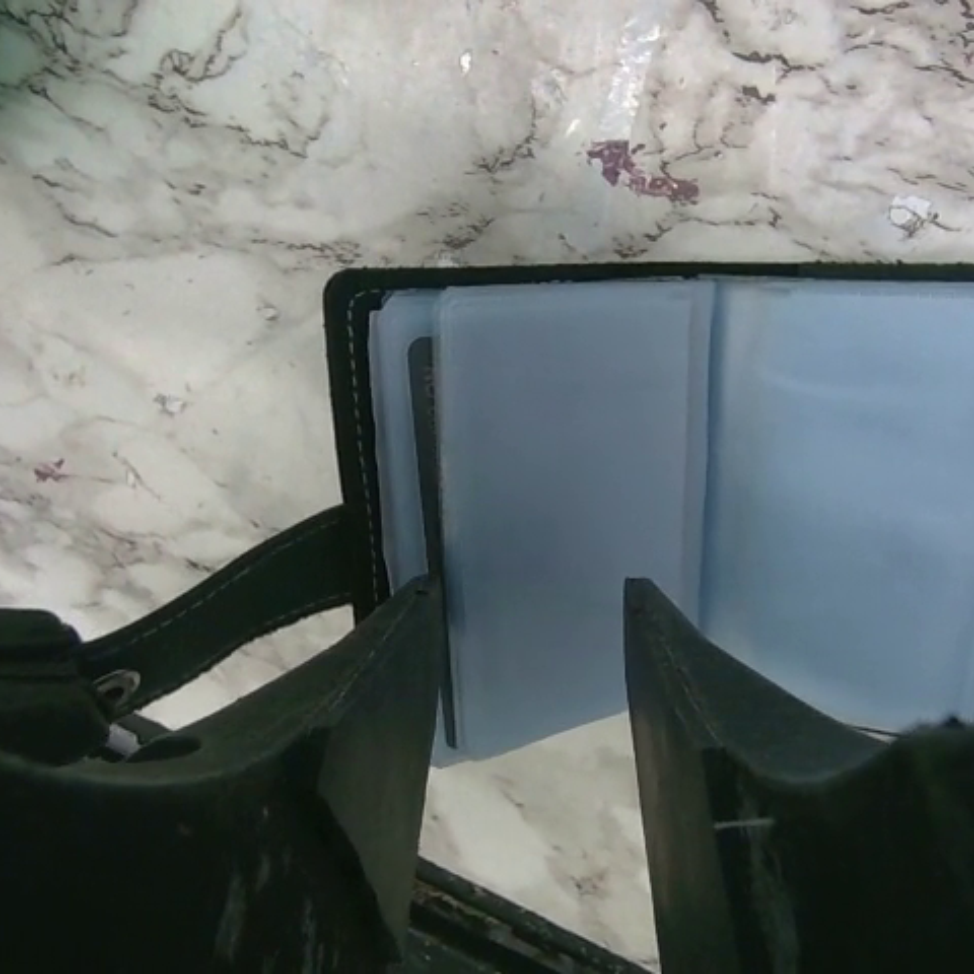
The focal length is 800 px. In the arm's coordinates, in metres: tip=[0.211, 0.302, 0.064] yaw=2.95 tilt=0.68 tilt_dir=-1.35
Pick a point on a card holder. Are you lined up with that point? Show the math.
Card holder: at (881, 467)
Spot straight below the gripper: (549, 578)
Error right in the picture ≈ 0.063 m
Error up in the picture ≈ 0.018 m
Picture right, in the arm's axes = (cos(yaw), sin(yaw)) = (cos(2.95), sin(2.95)) = (-0.982, 0.190)
Picture up, in the arm's axes = (-sin(yaw), cos(yaw)) = (-0.190, -0.982)
Move = error right × picture right + error up × picture up = 0.063 × (-0.982, 0.190) + 0.018 × (-0.190, -0.982) = (-0.065, -0.006) m
New position = tip + move = (0.211, 0.302) + (-0.065, -0.006) = (0.146, 0.296) m
Length of the move = √((-0.065)² + (-0.006)²) = 0.065 m
Lined up (within 0.02 m)? 0.065 ≥ 0.02, so no
